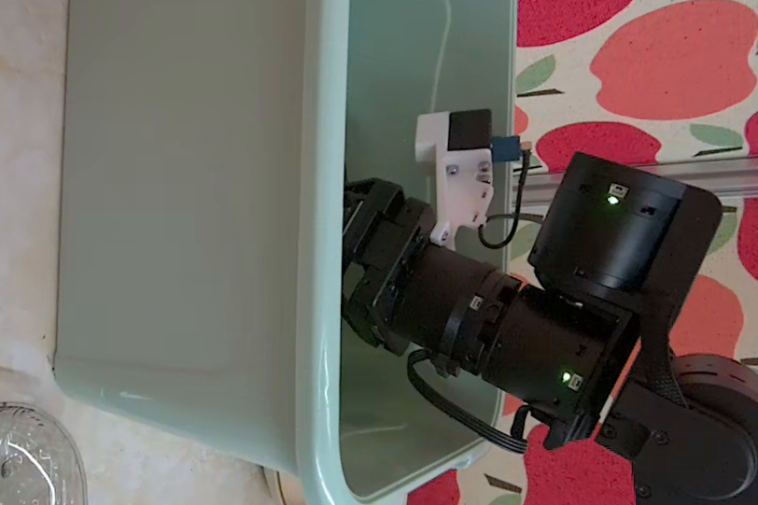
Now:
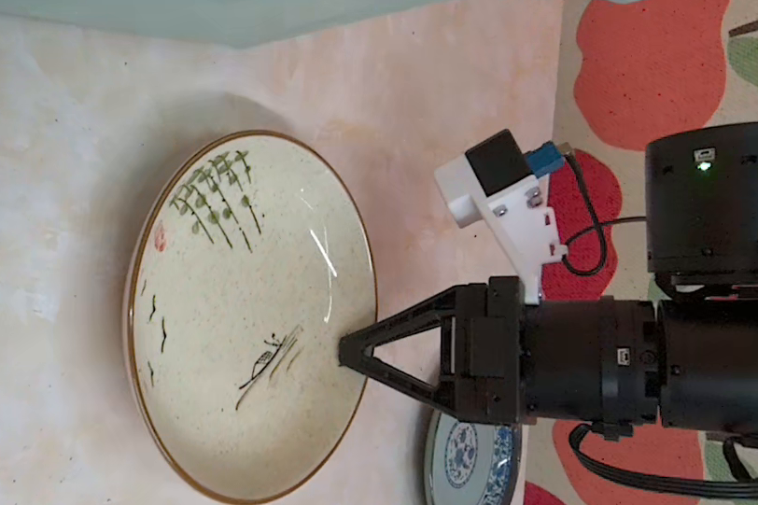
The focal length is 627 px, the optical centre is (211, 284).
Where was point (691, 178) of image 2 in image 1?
moved
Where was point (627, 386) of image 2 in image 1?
moved
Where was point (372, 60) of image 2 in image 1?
hidden
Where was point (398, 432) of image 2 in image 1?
out of view
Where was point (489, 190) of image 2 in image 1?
moved
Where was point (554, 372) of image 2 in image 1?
moved
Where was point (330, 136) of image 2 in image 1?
hidden
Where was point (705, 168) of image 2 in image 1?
moved
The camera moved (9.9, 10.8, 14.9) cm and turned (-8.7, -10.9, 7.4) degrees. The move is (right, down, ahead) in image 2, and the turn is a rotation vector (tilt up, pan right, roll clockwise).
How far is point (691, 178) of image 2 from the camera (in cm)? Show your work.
Match in image 1: it moved, so can't triangulate
Depth by eye ≈ 27.2 cm
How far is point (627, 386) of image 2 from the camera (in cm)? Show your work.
Match in image 1: it moved, so can't triangulate
Depth by eye ≈ 28.6 cm
